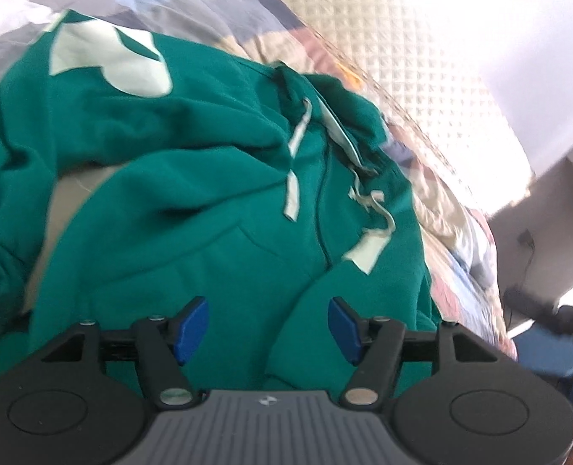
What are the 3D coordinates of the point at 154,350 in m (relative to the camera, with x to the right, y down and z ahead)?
(-0.036, 0.033, 0.078)

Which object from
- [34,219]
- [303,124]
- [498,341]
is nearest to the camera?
[34,219]

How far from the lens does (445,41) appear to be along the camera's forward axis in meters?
1.017

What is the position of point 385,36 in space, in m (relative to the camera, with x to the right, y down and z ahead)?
(0.398, -0.764, 1.027)

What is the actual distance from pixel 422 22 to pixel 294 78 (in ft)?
2.870

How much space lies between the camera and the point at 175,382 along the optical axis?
0.213 ft

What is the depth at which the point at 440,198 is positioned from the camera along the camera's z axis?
0.972 meters

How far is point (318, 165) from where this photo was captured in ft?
1.702

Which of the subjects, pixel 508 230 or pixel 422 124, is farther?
pixel 508 230

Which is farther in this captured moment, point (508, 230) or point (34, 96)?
point (508, 230)

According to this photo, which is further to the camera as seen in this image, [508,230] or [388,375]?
[508,230]

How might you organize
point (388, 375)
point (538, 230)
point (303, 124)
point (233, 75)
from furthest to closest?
point (538, 230) → point (303, 124) → point (233, 75) → point (388, 375)

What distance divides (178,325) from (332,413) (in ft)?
0.213

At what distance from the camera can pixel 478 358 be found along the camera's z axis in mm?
76

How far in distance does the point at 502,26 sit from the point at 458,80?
46.8 cm

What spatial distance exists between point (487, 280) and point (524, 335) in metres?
0.988

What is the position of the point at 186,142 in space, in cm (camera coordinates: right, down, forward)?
(-10.4, -9.5, 31.3)

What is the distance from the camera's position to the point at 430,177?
100.1cm

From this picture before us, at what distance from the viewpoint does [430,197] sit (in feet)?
3.160

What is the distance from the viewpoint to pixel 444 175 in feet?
4.545

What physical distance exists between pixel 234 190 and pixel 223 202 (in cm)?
1.9

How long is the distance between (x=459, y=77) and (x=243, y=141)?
1.242 meters

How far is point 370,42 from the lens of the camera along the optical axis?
1.046 m
